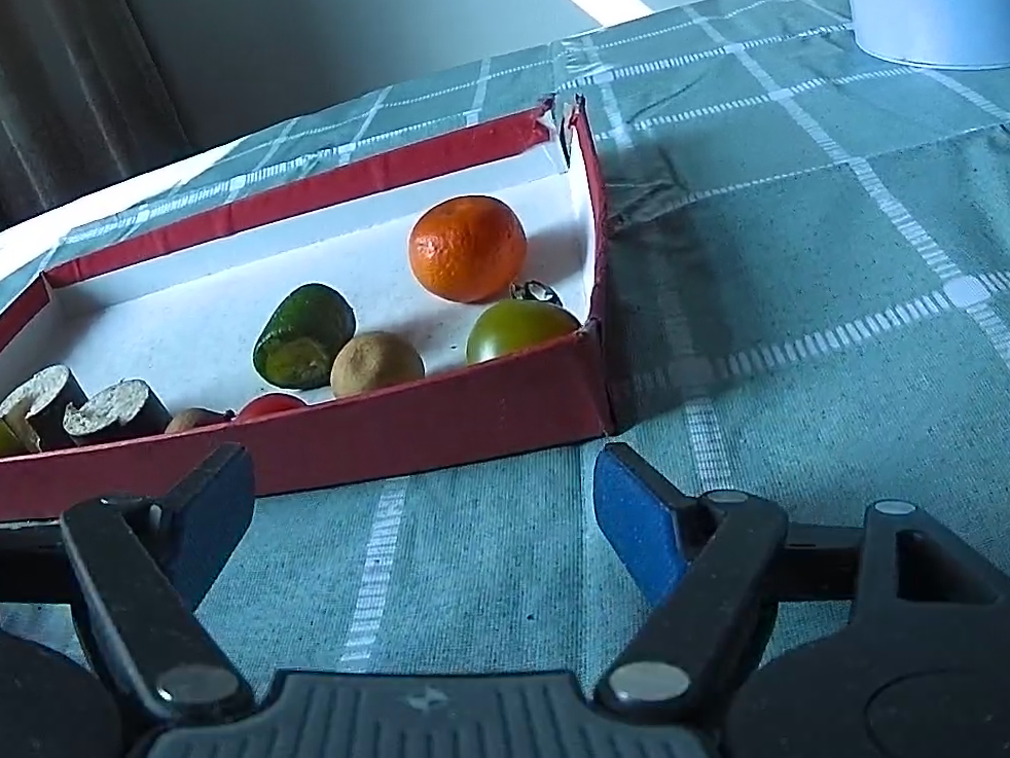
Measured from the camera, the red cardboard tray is 37.9 centimetres away.
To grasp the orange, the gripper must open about 4.2 centimetres.
